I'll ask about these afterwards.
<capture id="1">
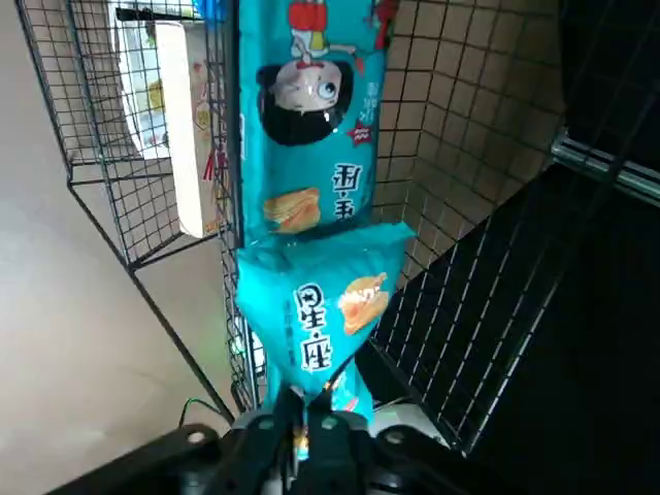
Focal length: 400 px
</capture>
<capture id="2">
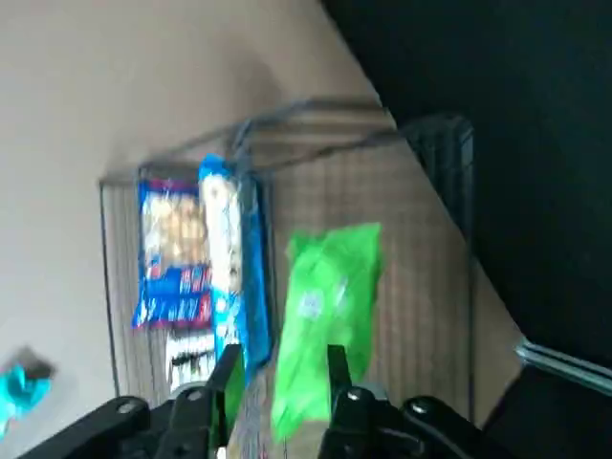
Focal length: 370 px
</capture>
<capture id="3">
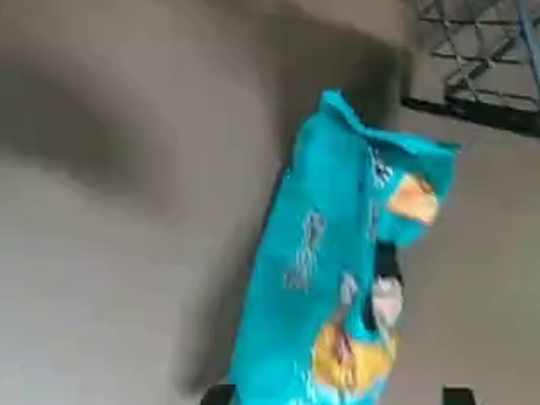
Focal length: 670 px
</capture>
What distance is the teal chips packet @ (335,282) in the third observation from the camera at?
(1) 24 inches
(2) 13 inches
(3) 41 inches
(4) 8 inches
(4) 8 inches
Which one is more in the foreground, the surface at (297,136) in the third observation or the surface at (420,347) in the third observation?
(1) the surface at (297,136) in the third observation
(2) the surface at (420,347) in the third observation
(1) the surface at (297,136) in the third observation
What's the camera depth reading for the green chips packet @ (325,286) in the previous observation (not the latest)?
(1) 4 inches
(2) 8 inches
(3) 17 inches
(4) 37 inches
(2) 8 inches
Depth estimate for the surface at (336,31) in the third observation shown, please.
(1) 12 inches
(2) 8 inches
(2) 8 inches
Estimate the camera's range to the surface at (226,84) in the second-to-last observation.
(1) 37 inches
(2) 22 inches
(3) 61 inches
(2) 22 inches
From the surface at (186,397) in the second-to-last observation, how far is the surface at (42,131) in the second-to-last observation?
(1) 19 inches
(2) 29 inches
(1) 19 inches
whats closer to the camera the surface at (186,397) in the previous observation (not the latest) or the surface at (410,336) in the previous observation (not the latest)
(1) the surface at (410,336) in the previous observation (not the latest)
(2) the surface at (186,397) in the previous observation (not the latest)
(2) the surface at (186,397) in the previous observation (not the latest)
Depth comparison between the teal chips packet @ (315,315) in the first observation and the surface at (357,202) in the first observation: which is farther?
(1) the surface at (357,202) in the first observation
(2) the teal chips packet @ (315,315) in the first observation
(1) the surface at (357,202) in the first observation
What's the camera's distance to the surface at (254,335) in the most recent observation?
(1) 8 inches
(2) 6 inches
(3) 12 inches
(1) 8 inches
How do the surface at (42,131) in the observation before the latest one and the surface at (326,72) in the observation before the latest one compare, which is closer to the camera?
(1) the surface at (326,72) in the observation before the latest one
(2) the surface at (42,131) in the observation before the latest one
(2) the surface at (42,131) in the observation before the latest one
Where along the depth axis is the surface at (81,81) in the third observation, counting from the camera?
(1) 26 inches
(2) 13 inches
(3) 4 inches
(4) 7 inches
(4) 7 inches
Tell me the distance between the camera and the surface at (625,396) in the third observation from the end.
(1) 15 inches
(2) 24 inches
(2) 24 inches
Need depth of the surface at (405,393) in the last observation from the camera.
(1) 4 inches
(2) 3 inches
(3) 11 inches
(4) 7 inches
(3) 11 inches
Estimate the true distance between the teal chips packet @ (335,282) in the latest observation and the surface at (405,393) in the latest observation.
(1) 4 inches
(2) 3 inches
(1) 4 inches
